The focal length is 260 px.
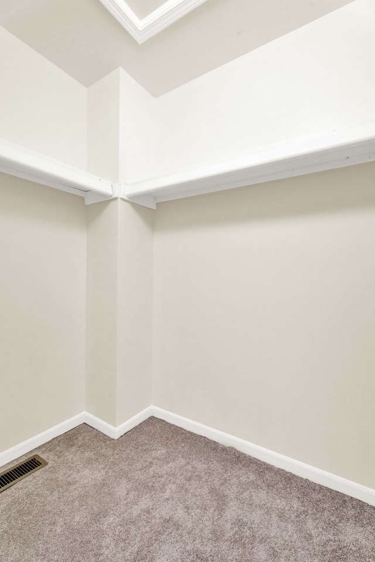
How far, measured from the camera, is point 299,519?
134 centimetres

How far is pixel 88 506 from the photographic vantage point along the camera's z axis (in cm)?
140

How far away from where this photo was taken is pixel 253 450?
179 cm

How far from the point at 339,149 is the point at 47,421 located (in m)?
2.53

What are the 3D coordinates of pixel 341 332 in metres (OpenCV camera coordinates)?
(0.88, 0.30, 1.51)

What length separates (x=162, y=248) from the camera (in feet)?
7.34

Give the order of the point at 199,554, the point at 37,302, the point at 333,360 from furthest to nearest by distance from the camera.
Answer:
the point at 37,302
the point at 333,360
the point at 199,554

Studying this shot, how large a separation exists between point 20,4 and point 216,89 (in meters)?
1.27

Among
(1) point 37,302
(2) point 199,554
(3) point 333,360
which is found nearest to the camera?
(2) point 199,554

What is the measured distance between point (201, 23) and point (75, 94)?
1.09 metres

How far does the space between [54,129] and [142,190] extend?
0.84m

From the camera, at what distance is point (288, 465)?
1.66 metres

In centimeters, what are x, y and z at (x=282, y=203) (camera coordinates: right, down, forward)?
(61, -50, 168)

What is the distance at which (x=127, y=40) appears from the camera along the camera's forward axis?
176 cm

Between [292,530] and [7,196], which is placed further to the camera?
[7,196]

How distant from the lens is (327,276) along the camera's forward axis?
1.54 meters

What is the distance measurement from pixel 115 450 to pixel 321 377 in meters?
1.47

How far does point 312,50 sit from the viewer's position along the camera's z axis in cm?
160

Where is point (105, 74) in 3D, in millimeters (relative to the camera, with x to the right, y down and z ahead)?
(-633, -1605, 2041)

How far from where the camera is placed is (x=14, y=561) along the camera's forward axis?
1.13 metres

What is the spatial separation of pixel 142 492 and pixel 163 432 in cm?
57

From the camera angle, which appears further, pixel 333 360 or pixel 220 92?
pixel 220 92

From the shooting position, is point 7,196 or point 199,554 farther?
point 7,196
